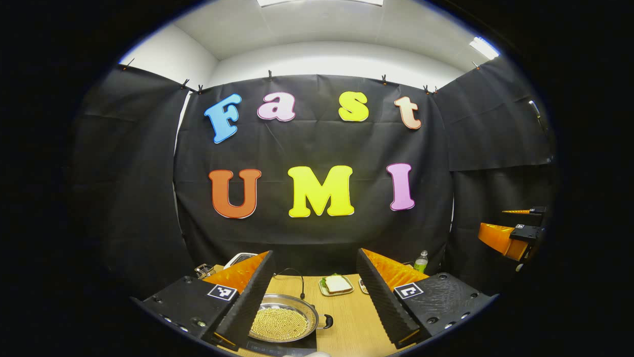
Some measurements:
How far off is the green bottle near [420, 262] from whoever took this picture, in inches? 18.8 inches
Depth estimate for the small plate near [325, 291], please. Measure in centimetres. 53.2 centimetres
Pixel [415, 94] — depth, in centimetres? 87.0 centimetres
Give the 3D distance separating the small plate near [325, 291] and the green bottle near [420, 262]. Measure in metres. 0.420 metres
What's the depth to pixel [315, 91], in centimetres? 86.9 centimetres
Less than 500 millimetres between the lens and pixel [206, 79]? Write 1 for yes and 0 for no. 0
